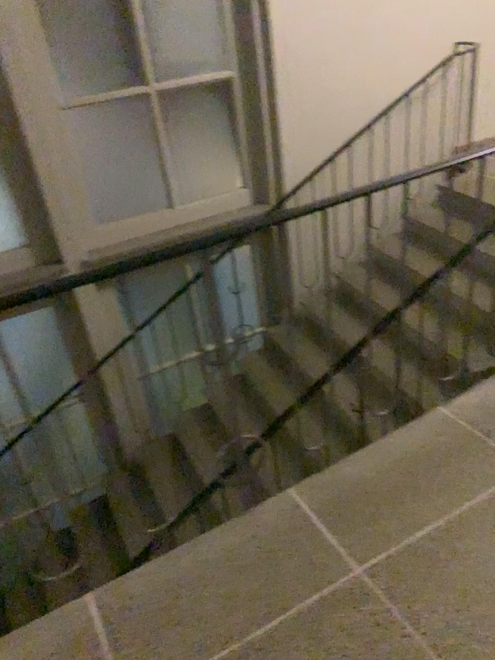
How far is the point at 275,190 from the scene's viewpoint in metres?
4.26

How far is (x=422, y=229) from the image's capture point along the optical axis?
409cm

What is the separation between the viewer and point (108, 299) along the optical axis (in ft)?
13.7

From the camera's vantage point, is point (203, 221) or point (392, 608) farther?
point (203, 221)

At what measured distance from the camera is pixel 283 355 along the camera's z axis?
415 cm

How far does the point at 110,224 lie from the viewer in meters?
3.98

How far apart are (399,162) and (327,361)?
75.4 inches

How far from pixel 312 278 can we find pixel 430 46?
2045mm

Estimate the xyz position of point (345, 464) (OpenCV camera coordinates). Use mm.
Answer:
(339, 483, 1884)

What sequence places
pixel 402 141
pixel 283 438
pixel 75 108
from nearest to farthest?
pixel 283 438, pixel 75 108, pixel 402 141

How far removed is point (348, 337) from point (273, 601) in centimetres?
264

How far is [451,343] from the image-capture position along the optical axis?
331cm

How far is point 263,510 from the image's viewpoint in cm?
174

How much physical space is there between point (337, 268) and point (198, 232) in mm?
1173

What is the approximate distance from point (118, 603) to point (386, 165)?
13.1ft

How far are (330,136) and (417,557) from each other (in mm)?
3498

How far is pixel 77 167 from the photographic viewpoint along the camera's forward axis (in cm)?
373

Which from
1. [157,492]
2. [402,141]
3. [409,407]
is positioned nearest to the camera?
[409,407]

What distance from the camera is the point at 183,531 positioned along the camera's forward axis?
3.65 meters

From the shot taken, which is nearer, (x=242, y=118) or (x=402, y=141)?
(x=242, y=118)

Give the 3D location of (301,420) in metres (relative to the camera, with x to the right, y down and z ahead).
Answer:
(0.27, 0.48, 2.70)

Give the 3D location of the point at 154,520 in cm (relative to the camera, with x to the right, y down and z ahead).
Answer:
(-63, 137, 381)

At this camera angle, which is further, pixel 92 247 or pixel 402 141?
pixel 402 141
